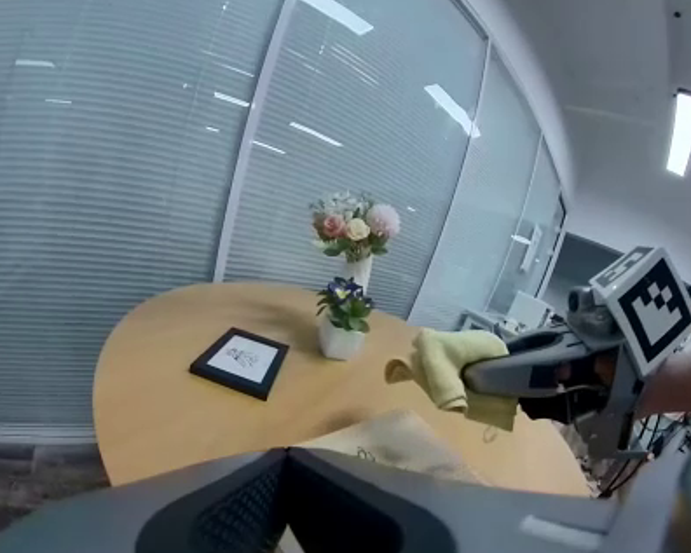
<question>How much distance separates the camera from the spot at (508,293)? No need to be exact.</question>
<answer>approx. 2.54 metres</answer>
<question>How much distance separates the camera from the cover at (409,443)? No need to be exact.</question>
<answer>approx. 0.24 metres</answer>
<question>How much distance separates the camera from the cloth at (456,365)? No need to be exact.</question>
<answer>approx. 0.22 metres</answer>
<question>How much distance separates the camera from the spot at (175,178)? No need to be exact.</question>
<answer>approx. 0.63 metres</answer>
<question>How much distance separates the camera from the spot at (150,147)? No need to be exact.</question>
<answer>approx. 0.56 metres</answer>
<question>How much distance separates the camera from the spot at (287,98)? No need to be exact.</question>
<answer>approx. 0.77 metres</answer>
